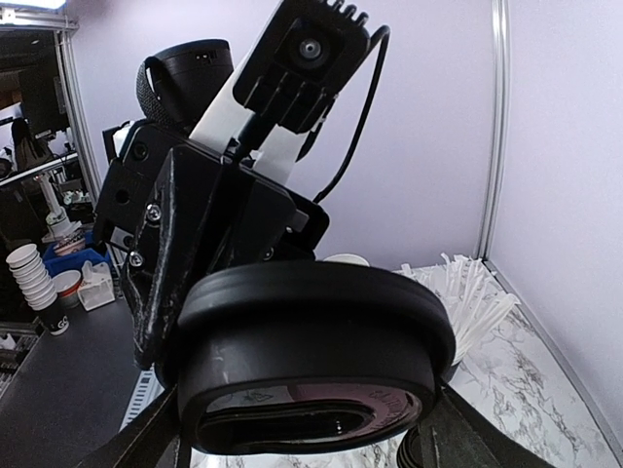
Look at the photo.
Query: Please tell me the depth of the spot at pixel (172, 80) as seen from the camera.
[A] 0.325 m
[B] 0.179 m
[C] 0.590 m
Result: [B] 0.179 m
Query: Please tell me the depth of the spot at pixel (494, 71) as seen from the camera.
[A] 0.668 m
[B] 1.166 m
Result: [A] 0.668 m
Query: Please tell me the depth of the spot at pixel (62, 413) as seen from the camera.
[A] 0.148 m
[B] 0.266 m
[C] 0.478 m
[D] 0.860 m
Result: [C] 0.478 m
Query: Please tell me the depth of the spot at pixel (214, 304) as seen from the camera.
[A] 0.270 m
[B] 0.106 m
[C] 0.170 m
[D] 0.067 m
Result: [D] 0.067 m
